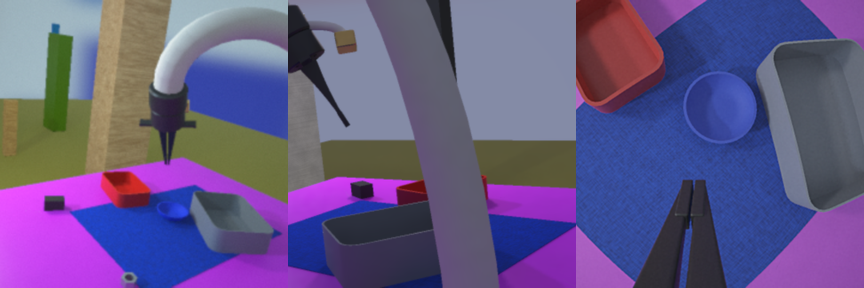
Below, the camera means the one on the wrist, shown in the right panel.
<question>i need the depth for the tray at <608, 51>
1) 53 cm
2) 14 cm
3) 27 cm
4) 103 cm</question>
<answer>3) 27 cm</answer>
<question>Range to the bin at <825, 121>?
1) 78 cm
2) 19 cm
3) 31 cm
4) 49 cm</question>
<answer>3) 31 cm</answer>
<question>The bowl at <719, 107> — depth?
1) 70 cm
2) 28 cm
3) 44 cm
4) 18 cm</question>
<answer>2) 28 cm</answer>
<question>Which is nearer in depth, the spot at <862, 235> or the spot at <605, 26>?
1) the spot at <605, 26>
2) the spot at <862, 235></question>
<answer>1) the spot at <605, 26></answer>
<question>Which is farther from the spot the photo was taken from, the spot at <853, 29> or the spot at <719, 201>?
1) the spot at <853, 29>
2) the spot at <719, 201></question>
<answer>1) the spot at <853, 29></answer>
<question>If I'm looking through this camera, how far away is the spot at <801, 121>?
1) 30 cm
2) 8 cm
3) 15 cm</question>
<answer>1) 30 cm</answer>
<question>In the actual world, the tray at <608, 51> is how far from the bowl at <719, 107>?
1) 8 cm
2) 16 cm
3) 11 cm
4) 23 cm</question>
<answer>2) 16 cm</answer>
<question>Estimate depth: the spot at <669, 136>.
1) 48 cm
2) 82 cm
3) 16 cm
4) 28 cm</question>
<answer>4) 28 cm</answer>
